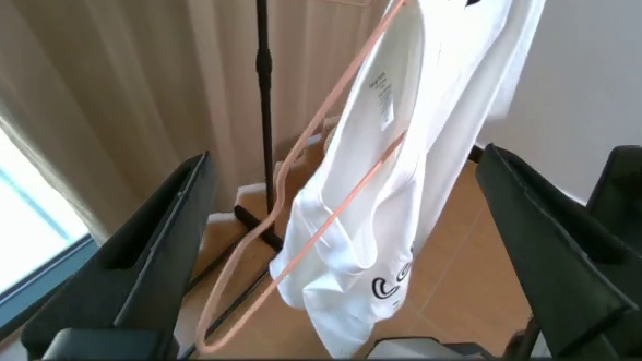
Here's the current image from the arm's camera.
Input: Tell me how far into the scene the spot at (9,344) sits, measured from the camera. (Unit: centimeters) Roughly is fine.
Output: The spot at (9,344) sits about 113 centimeters away.
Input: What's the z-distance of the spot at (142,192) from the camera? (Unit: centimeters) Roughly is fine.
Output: 105 centimeters, roughly.
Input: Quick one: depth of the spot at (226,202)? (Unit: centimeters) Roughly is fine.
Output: Maybe 138 centimeters.
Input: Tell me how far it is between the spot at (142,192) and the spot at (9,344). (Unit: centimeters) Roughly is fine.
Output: Roughly 66 centimeters in a straight line.
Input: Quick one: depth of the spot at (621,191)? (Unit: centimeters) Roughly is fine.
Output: Close to 48 centimeters.
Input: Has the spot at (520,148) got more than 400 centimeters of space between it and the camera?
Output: No
